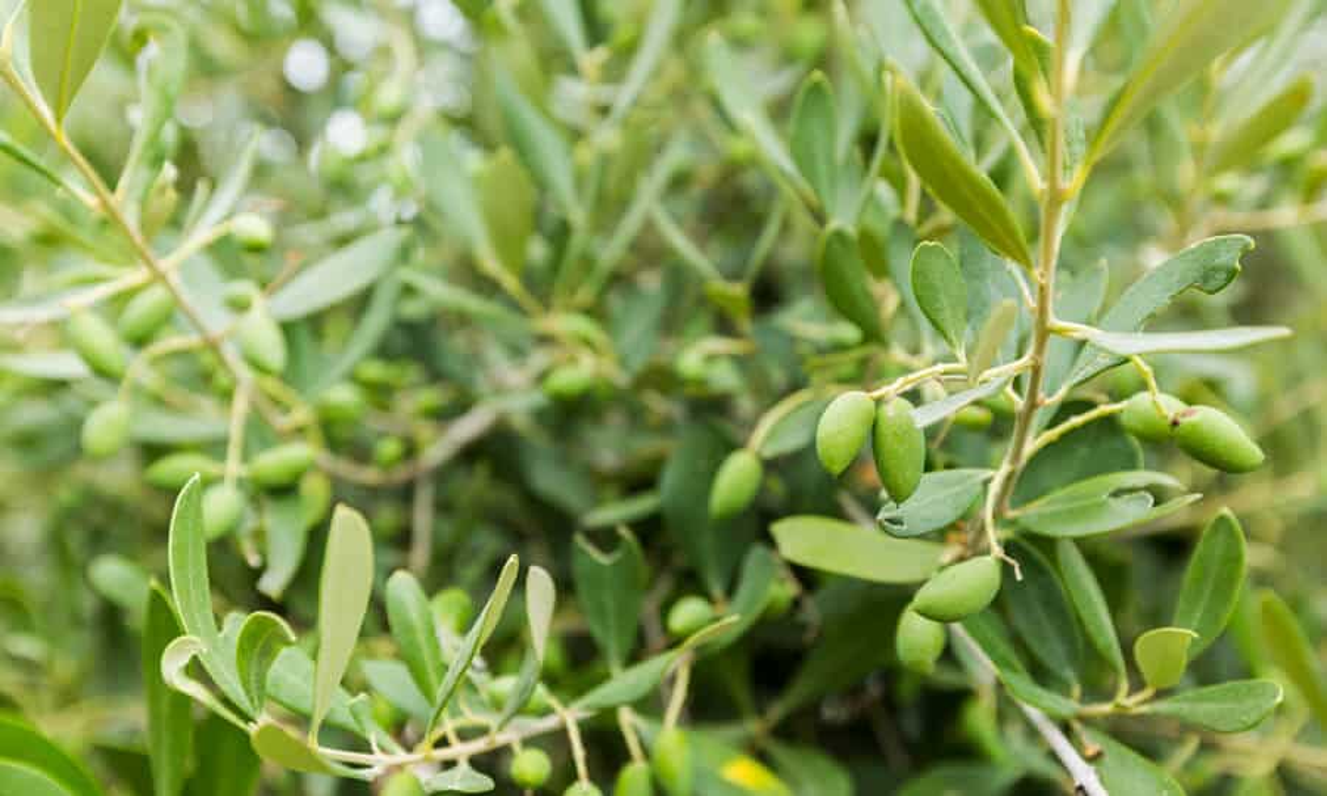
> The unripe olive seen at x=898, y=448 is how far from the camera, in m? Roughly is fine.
0.35
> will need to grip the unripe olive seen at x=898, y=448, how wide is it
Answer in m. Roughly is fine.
0.01
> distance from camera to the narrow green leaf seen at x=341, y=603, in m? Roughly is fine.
0.35
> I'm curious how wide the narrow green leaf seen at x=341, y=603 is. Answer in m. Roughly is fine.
0.01
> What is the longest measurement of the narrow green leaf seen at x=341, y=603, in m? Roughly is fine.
0.04
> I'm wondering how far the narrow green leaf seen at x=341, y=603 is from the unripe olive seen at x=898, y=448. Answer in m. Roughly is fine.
0.11
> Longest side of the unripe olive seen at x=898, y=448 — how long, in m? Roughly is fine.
0.02
